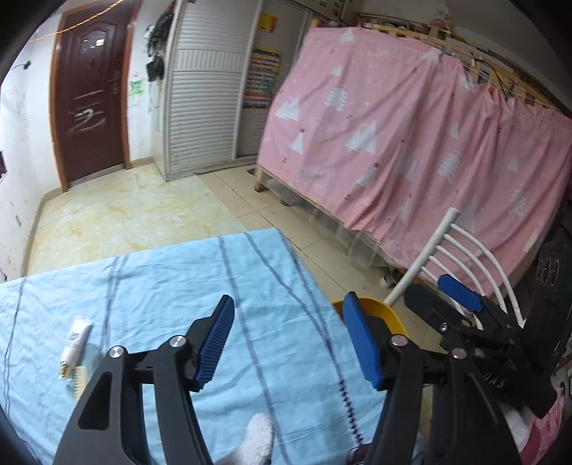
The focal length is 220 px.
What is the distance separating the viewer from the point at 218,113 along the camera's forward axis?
5.511 ft

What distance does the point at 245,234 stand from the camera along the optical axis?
32.8 cm

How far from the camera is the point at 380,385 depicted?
2.39 inches

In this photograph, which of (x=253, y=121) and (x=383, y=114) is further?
(x=253, y=121)

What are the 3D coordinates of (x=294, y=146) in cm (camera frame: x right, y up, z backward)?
(5.4, 68.5, -143.4)

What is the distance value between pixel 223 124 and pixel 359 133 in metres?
1.298

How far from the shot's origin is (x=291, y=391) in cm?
17.9

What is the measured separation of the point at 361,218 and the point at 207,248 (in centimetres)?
109.3

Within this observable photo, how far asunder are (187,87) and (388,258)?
1944 millimetres

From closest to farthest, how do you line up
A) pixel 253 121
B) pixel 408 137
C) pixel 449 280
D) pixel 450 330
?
pixel 450 330
pixel 449 280
pixel 408 137
pixel 253 121

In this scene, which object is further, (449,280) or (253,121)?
(253,121)

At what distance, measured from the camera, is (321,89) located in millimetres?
1188

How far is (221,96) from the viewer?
1577mm

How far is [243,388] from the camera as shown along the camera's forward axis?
17.2 cm

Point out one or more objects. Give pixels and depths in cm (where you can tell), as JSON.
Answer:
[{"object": "table", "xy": [161, 286], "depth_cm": 23.1}, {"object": "small white tube", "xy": [76, 339]}]

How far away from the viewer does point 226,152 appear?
2.039m

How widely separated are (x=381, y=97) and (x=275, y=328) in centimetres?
133.9

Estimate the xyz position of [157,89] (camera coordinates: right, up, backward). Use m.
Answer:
(-1.107, 1.315, -1.282)
